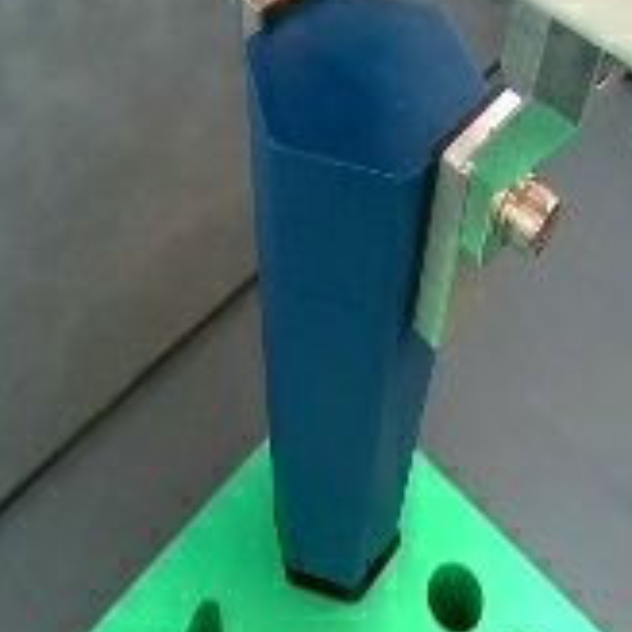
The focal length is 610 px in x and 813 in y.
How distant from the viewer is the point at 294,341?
0.456ft

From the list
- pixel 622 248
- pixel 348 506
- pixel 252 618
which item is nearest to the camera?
pixel 348 506

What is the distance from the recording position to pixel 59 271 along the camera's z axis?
1.051 feet

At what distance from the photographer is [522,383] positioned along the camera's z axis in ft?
1.111

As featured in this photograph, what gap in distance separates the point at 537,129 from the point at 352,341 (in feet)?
0.163

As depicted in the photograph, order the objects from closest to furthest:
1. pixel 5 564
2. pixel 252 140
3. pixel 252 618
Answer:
pixel 252 140, pixel 252 618, pixel 5 564

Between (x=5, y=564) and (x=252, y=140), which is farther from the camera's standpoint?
(x=5, y=564)

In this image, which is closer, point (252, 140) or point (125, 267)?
point (252, 140)

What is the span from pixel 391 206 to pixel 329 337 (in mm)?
33

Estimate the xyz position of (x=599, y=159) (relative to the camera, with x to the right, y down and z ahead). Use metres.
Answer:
(0.206, -0.085, 0.437)

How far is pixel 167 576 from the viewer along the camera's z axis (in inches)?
9.23

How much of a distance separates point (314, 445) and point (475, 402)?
19.3 cm

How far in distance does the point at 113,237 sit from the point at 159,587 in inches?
6.33

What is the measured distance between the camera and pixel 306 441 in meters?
0.162

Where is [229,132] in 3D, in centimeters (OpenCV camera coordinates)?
(-5.3, -8.4, 37.2)

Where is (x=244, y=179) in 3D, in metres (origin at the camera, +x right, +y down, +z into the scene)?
(-0.044, -0.063, 0.377)

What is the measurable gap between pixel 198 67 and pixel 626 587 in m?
0.311

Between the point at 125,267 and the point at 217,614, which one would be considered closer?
the point at 217,614

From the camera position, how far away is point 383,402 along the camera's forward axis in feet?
0.470

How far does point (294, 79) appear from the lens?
0.388ft

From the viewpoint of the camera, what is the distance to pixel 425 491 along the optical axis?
25.0cm

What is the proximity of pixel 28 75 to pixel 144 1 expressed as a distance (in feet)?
0.237

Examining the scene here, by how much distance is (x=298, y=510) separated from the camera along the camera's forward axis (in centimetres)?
18.7
